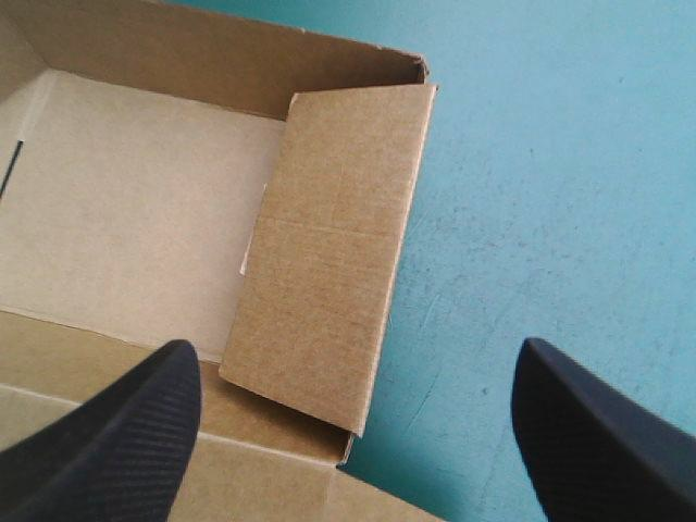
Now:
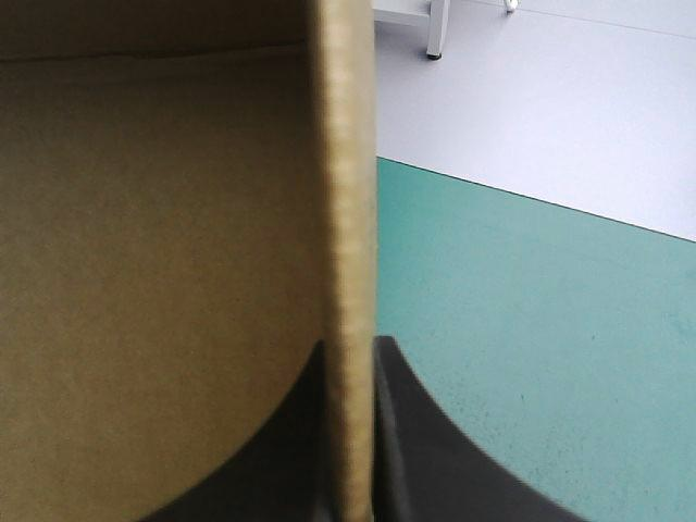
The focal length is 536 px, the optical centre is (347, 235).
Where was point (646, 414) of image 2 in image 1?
[673, 162]
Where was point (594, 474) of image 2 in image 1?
[606, 229]
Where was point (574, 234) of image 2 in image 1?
out of view
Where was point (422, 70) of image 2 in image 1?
out of view
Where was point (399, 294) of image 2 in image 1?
[387, 32]
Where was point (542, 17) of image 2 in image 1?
out of view
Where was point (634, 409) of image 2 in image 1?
[660, 157]
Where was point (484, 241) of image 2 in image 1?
out of view
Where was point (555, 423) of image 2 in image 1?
[567, 177]
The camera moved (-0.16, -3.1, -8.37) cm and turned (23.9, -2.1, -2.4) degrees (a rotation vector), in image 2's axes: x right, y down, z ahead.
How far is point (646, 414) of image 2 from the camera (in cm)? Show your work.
In image 1: (673, 162)
Lens distortion: small
Corrected for the turn = (673, 162) rotated by (-23.9, 2.1, 2.4) degrees = (712, 407)
Disparity in x = 712 - 646 = 66 px
Pixels from centre = 712 - 347 = 365 px
Depth = (focal length × move right - pixels from centre × move ahead) / disparity = (536 × (-0.16) - 365 × (-8.37)) / 66 = (-85.76 - (-3055.05)) / 66 = 2969.29 / 66 = 45.0 cm
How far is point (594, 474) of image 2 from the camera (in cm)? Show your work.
In image 1: (606, 229)
Lens distortion: small
Corrected for the turn = (606, 229) rotated by (-23.9, 2.1, 2.4) degrees = (652, 481)
Disparity in x = 652 - 594 = 58 px
Pixels from centre = 652 - 347 = 305 px
Depth = (focal length × move right - pixels from centre × move ahead) / disparity = (536 × (-0.16) - 305 × (-8.37)) / 58 = (-85.76 - (-2552.85)) / 58 = 2467.09 / 58 = 42.5 cm
